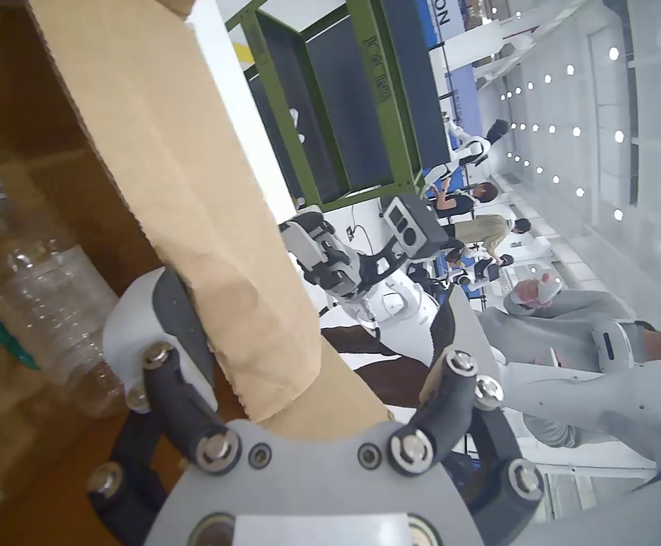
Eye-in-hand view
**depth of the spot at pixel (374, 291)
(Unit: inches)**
14.4

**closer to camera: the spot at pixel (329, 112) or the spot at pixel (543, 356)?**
spot at pixel (543, 356)

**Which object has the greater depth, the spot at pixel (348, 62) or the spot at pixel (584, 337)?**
spot at pixel (348, 62)

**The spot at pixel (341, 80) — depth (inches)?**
46.6

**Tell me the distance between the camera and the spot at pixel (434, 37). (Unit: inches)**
153.0

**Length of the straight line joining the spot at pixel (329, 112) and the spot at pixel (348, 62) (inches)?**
8.9

